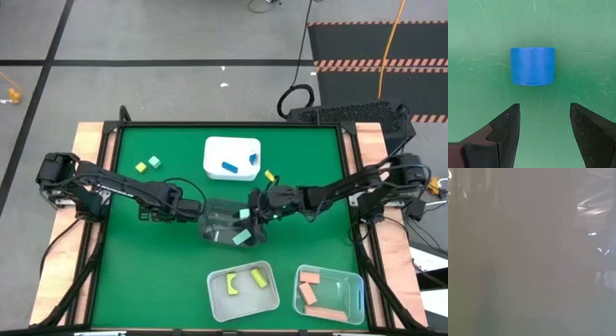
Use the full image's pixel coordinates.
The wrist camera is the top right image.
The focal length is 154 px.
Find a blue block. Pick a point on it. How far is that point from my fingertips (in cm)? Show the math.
Where the fingertips would meet: pixel (543, 111), depth ≈ 11.0 cm
Blue block: pixel (532, 66), depth ≈ 11.0 cm
Ahead = object depth − fingertip depth = 11.0 − 11.0 = 0.0 cm
Right of the fingertips ≈ -0.8 cm
Down from the fingertips ≈ -3.2 cm
Straight-line distance = √(ahead² + right² + down²) = √(0.0² + (-0.8)² + (-3.2)²) = 3.3 cm
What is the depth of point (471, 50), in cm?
13.1
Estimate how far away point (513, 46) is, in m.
0.130
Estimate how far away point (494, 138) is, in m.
0.060
